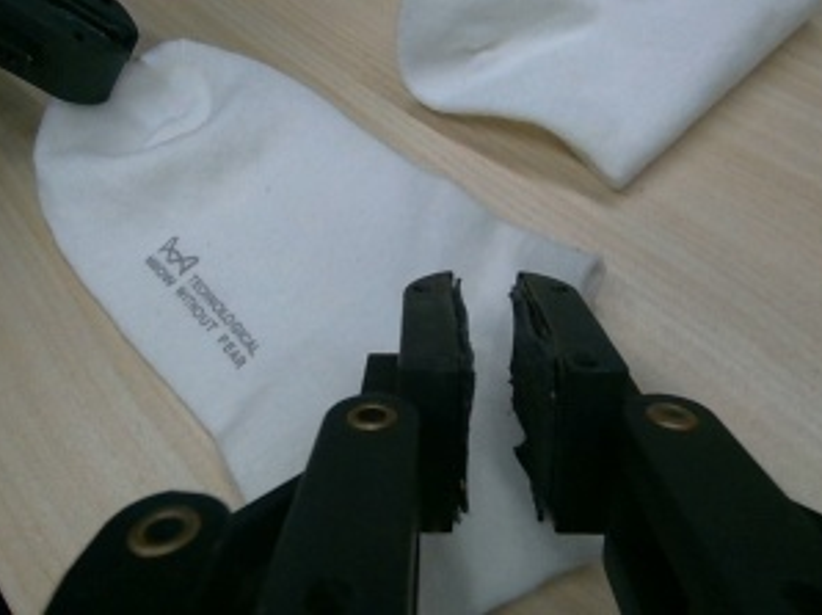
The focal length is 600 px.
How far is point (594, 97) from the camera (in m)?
0.150
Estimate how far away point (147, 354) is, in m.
0.144
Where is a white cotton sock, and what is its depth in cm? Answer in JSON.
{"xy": [249, 227], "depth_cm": 15.6}
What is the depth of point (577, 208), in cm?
14.6
